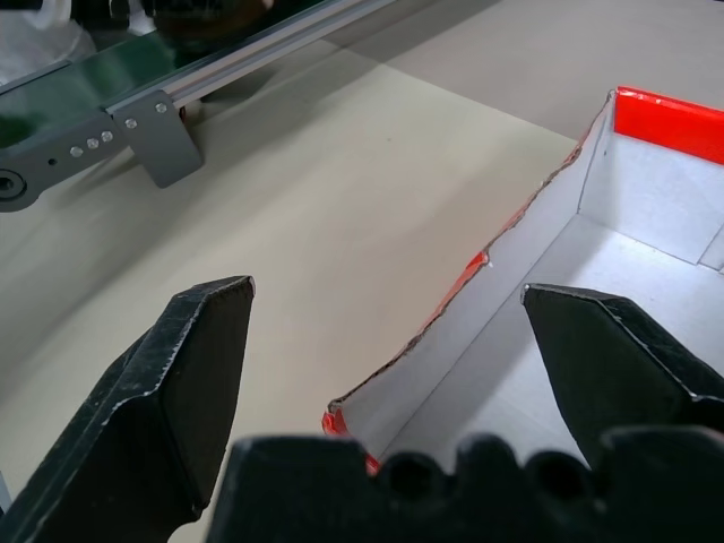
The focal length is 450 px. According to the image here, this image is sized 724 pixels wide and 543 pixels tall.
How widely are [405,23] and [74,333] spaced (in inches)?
15.24

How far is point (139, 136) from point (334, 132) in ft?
0.448

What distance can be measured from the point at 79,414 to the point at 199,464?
0.064ft

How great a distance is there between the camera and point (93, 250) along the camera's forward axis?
0.300 meters

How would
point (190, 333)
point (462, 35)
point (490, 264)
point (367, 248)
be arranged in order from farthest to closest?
point (462, 35), point (367, 248), point (490, 264), point (190, 333)

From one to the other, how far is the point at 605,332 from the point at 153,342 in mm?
73

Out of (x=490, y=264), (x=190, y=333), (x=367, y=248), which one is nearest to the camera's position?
(x=190, y=333)

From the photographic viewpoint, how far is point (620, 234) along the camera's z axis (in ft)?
0.757

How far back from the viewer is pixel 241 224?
0.961 feet

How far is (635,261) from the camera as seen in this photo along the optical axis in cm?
22.1

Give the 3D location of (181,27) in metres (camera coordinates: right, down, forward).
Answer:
(-0.119, -0.167, 0.303)

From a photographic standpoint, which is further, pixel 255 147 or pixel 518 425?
pixel 255 147

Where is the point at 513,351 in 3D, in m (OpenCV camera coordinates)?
(0.073, 0.037, 0.207)

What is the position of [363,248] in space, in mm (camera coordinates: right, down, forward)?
(5, -13, 262)

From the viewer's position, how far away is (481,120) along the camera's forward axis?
31.9cm

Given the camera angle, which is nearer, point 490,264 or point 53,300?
point 490,264

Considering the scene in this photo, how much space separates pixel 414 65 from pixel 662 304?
0.277 metres

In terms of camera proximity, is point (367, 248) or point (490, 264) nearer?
point (490, 264)

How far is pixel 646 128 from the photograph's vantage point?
0.629 ft

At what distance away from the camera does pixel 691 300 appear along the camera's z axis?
0.203 metres

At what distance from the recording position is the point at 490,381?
0.200 metres

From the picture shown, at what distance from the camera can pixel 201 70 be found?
1.004 feet

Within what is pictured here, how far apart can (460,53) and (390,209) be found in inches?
7.60
